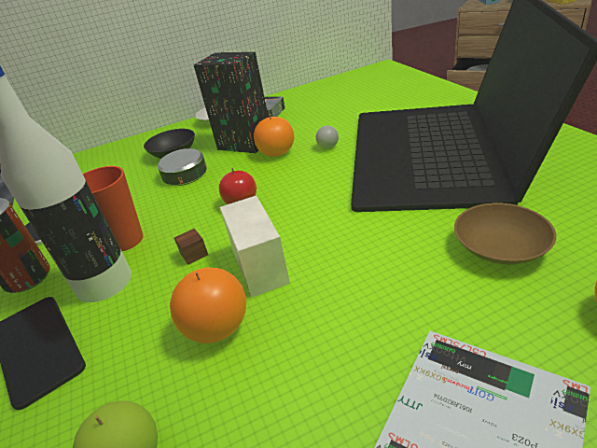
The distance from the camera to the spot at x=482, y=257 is twenty inches.
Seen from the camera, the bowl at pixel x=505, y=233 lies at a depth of twenty-two inches.
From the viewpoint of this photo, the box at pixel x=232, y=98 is thirty-one inches away.
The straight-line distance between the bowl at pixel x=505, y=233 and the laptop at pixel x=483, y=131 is eleven inches.
